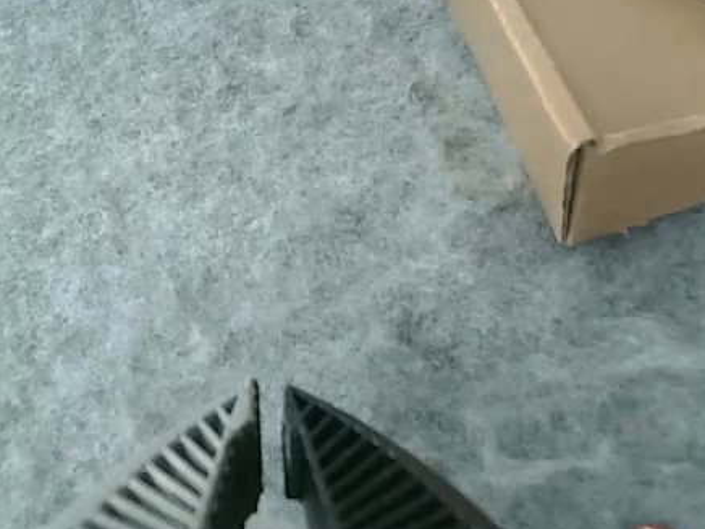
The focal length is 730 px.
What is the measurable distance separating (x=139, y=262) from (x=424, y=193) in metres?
0.073

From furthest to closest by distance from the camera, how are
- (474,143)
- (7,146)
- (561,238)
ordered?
(7,146), (474,143), (561,238)

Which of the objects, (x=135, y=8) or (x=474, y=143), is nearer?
(x=474, y=143)

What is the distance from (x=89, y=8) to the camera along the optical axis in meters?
0.223

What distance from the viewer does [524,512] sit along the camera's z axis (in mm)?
143

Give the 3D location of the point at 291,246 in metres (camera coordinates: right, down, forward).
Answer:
(-0.015, -0.004, 0.176)

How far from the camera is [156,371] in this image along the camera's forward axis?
0.170m

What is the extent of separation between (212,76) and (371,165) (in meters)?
0.056

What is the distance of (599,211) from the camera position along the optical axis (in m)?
0.147

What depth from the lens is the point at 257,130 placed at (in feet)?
0.629

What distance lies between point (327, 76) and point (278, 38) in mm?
21

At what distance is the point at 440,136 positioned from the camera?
180 mm

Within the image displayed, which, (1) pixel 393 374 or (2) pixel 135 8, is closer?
(1) pixel 393 374

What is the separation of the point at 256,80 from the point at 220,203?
0.123 ft

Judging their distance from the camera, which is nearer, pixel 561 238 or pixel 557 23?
pixel 561 238

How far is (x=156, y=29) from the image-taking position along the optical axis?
0.214 metres

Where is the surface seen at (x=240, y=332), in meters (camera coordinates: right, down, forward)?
(-0.026, 0.016, 0.170)

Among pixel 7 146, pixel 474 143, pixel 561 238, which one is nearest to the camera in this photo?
pixel 561 238

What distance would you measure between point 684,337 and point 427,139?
73 mm

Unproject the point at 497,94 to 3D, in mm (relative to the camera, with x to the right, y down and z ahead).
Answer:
(33, -39, 170)

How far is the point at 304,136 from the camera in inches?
7.39

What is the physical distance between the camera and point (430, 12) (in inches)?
7.69

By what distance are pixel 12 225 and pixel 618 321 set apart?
0.155 metres
